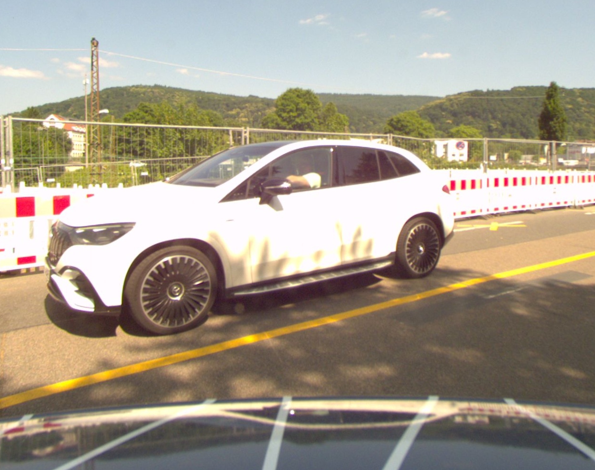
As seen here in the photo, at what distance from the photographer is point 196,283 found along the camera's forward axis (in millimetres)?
3647

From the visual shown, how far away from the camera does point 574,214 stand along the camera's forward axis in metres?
12.3

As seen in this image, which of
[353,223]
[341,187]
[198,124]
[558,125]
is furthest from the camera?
[558,125]

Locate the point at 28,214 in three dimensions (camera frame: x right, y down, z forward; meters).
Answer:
(-3.24, -0.25, 5.12)

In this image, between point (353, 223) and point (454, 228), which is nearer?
point (353, 223)

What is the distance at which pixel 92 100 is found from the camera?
2910cm

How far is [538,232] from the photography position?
9451 millimetres

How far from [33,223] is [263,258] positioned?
10.4 feet

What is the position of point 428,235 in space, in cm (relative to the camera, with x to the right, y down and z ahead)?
(154, -1, 522)

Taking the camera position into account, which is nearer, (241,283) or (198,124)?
(241,283)

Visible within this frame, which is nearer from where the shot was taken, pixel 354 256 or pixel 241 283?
pixel 241 283

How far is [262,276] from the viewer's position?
13.5ft

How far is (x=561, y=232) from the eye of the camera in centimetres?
928

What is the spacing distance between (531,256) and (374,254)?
12.7 feet

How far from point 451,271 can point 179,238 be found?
3.59 meters

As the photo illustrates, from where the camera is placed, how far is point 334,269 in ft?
14.8

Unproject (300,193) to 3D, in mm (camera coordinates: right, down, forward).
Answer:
(18, -422, 4297)

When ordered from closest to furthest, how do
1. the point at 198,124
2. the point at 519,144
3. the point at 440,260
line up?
1. the point at 440,260
2. the point at 519,144
3. the point at 198,124

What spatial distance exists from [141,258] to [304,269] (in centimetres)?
156

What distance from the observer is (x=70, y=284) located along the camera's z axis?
332 cm

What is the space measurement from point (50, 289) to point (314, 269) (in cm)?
232

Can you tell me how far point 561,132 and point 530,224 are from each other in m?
18.9

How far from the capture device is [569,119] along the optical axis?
83.0 feet
